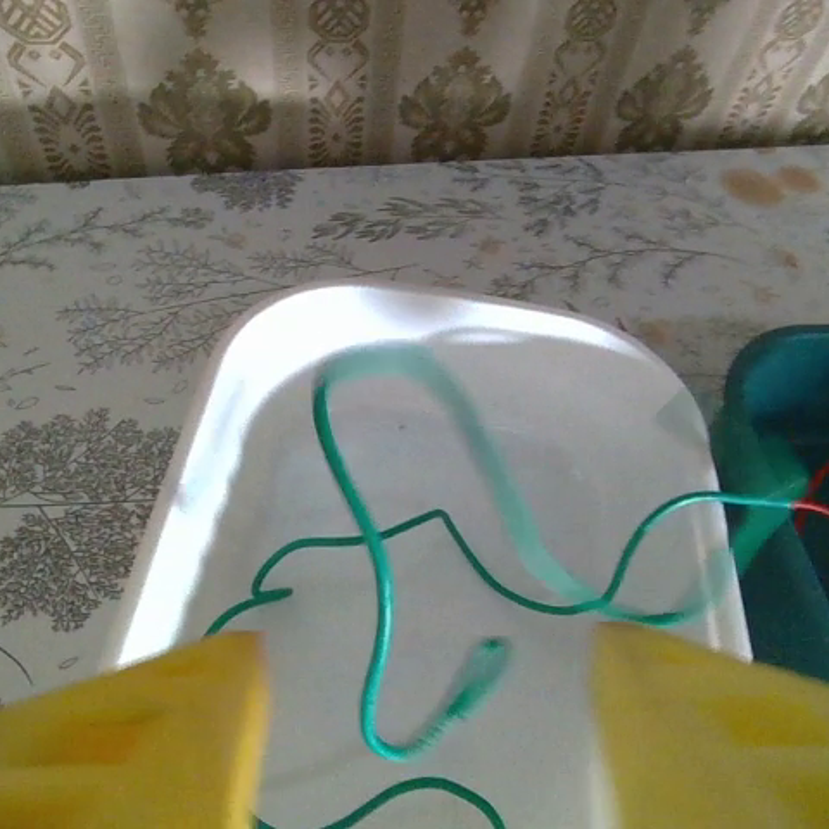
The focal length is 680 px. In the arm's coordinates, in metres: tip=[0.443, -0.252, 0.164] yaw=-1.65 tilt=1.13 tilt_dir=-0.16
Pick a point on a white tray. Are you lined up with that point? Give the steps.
White tray: at (201, 518)
Spot straight below the gripper: (360, 812)
Gap right in the picture ~ -0.055 m
Gap up in the picture ~ 0.073 m
Picture right, in the arm's axes = (cos(yaw), sin(yaw)) = (cos(-1.65), sin(-1.65)) = (-0.079, -0.997)
Picture up, in the arm's axes = (-sin(yaw), cos(yaw)) = (0.997, -0.079)
Move = gap right * picture right + gap up * picture up = -0.055 * (-0.079, -0.997) + 0.073 * (0.997, -0.079) = (0.077, 0.049) m
New position = tip + move = (0.443, -0.252) + (0.077, 0.049) = (0.520, -0.203) m
Length of the move = sqrt(0.077**2 + 0.049**2) = 0.091 m
Lined up (within 0.02 m)? 0.091 >= 0.02, so no
